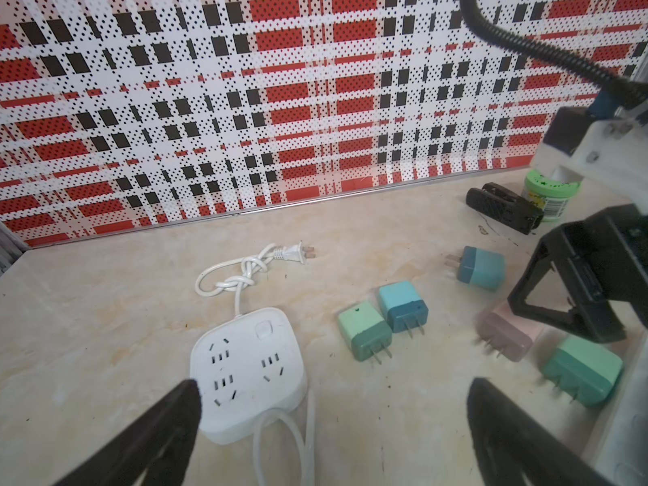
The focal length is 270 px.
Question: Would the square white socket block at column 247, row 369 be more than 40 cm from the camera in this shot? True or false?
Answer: false

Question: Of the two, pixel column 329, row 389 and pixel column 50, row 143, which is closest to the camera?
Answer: pixel column 329, row 389

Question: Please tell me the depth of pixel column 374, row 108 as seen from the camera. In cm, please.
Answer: 49.2

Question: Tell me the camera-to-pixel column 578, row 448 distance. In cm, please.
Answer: 20.5

